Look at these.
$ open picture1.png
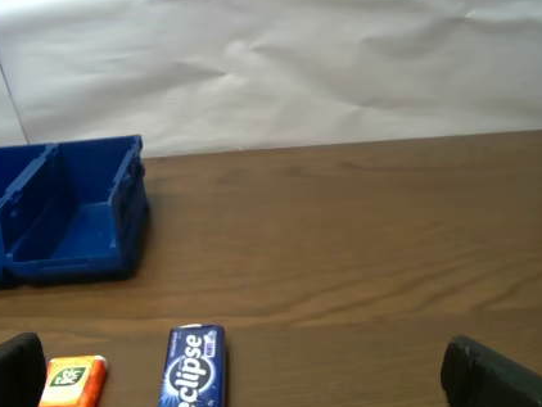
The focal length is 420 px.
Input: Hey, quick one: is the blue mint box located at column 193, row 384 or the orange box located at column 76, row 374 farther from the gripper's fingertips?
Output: orange box
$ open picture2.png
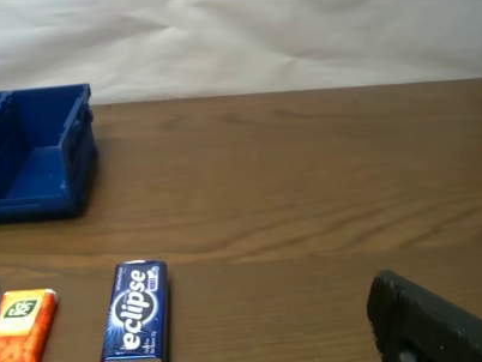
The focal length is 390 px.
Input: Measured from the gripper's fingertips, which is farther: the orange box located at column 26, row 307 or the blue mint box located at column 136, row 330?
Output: orange box
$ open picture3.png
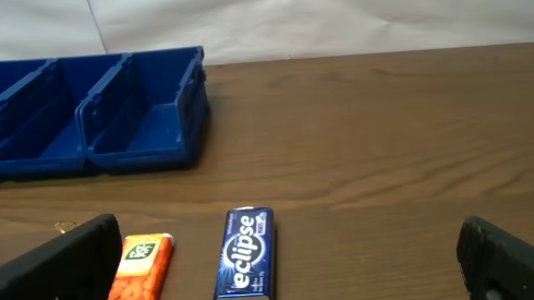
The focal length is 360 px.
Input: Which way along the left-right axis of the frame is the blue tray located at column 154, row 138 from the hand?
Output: left
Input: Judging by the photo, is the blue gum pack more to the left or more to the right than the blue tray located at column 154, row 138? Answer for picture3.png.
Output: right
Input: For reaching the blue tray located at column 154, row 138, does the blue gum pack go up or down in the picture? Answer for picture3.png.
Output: up
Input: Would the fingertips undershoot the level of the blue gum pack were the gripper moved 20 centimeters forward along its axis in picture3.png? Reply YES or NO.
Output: NO.
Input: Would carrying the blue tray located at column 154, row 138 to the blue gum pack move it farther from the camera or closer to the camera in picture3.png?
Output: closer
